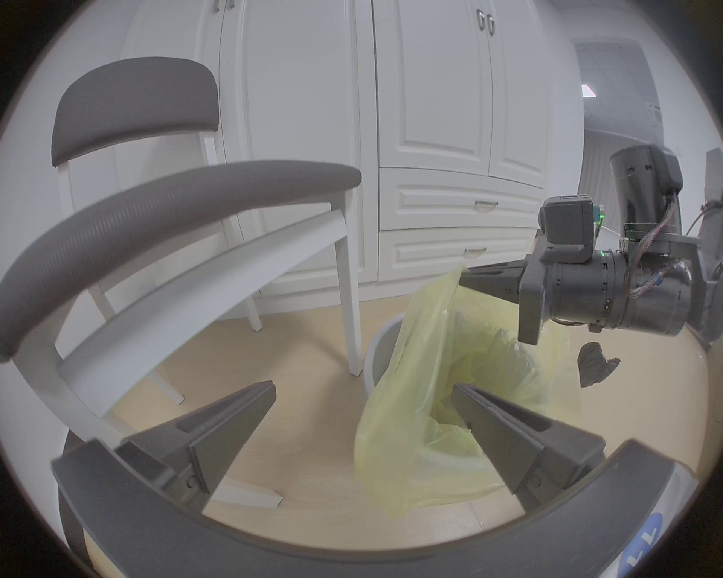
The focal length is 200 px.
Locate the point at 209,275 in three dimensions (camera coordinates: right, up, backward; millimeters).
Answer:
(-98, 9, -106)

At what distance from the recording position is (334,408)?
384 millimetres

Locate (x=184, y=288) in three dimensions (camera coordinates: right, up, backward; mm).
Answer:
(-103, 1, -90)

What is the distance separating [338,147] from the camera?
1.410 feet

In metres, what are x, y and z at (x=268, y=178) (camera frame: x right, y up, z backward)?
(-0.063, 0.076, -0.115)

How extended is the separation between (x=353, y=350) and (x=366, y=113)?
0.579 m

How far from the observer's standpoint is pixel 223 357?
0.494 metres

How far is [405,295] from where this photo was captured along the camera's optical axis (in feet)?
2.422

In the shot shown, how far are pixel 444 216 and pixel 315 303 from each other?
0.529 m

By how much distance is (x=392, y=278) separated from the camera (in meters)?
0.680

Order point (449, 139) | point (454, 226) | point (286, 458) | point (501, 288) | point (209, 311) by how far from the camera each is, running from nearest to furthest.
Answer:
point (209, 311), point (501, 288), point (286, 458), point (449, 139), point (454, 226)

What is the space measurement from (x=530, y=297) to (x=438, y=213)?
21.86 inches

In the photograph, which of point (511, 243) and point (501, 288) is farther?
point (511, 243)

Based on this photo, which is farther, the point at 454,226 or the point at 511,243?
the point at 511,243

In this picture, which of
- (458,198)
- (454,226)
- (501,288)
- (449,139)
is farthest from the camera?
(454,226)

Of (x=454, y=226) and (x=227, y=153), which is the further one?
(x=454, y=226)

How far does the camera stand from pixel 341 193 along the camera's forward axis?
0.243m

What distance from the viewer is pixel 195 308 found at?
10.0 centimetres

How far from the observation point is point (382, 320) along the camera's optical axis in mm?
633

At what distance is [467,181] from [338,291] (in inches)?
22.51

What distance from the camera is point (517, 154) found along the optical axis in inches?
19.79

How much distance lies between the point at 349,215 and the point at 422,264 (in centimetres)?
47.3

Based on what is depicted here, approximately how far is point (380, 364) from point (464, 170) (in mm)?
624
